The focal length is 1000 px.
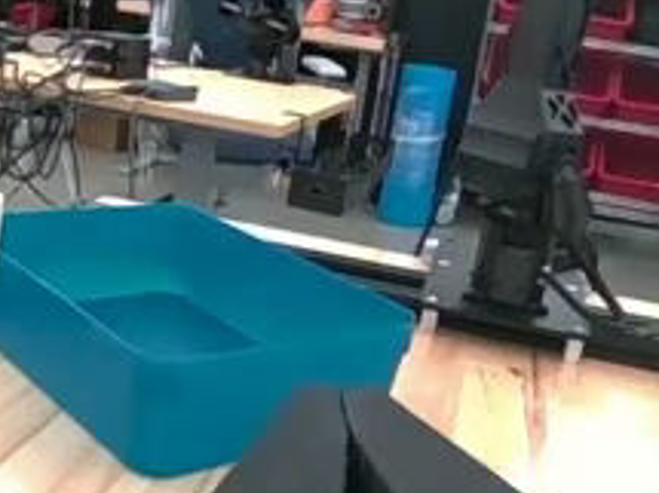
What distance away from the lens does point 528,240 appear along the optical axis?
763 millimetres

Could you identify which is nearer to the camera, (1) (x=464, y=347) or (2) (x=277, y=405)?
(2) (x=277, y=405)

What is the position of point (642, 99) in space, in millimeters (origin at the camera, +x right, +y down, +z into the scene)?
(1477, -698, 4867)

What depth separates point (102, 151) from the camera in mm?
3232

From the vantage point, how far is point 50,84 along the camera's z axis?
2182mm

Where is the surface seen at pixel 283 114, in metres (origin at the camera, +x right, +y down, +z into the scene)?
(-0.108, -0.297, 2.252)

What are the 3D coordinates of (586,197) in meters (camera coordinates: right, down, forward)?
(0.189, -0.036, 0.755)

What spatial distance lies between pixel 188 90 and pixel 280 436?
7.516ft

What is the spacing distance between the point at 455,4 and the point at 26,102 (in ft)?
9.960

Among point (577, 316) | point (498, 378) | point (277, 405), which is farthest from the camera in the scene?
point (577, 316)

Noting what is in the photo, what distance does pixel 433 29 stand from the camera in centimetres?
488.6

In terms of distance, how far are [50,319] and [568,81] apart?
410mm

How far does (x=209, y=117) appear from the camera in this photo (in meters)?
2.137

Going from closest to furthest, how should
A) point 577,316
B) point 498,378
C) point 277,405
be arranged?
1. point 277,405
2. point 498,378
3. point 577,316

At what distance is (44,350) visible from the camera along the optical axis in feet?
1.846

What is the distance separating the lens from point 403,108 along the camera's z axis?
4.715 meters

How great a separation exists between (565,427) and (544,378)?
7.4 centimetres

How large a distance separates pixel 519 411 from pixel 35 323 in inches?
12.26

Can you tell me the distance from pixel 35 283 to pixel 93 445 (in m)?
0.107

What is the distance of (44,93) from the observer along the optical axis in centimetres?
219.2

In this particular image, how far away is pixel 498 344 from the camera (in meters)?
0.766

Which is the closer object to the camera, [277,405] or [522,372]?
[277,405]

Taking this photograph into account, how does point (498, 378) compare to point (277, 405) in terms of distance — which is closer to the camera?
point (277, 405)
